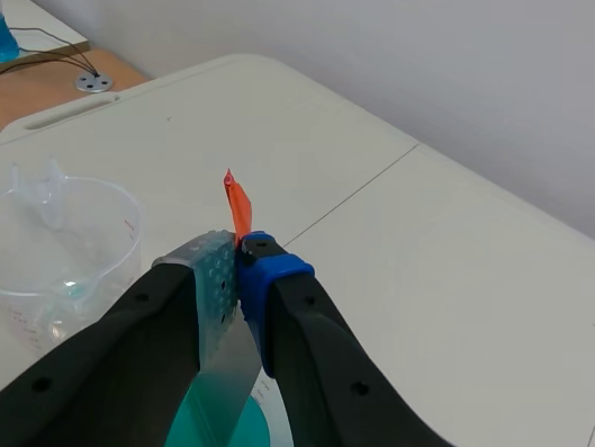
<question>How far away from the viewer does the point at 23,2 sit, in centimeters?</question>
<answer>~101.7 cm</answer>
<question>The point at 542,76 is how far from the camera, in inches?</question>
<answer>~18.7 in</answer>
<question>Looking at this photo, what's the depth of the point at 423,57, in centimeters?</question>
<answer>~54.4 cm</answer>
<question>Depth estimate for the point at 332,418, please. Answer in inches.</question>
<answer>~2.4 in</answer>
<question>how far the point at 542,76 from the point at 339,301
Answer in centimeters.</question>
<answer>~33.9 cm</answer>
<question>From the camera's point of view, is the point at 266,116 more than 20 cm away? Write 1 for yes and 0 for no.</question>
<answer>1</answer>
